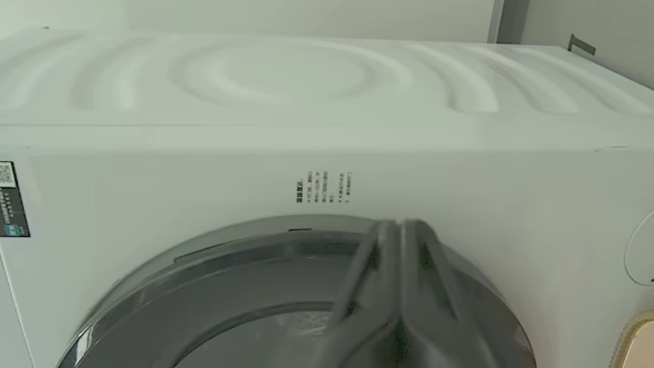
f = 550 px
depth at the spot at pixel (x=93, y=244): 0.367 m
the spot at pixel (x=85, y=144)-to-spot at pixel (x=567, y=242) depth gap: 0.061 m
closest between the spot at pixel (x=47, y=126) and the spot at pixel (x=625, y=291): the spot at pixel (x=47, y=126)
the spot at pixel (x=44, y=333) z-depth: 0.401 m
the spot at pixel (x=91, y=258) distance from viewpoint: 0.371 m
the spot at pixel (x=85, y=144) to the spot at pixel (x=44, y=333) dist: 0.147 m
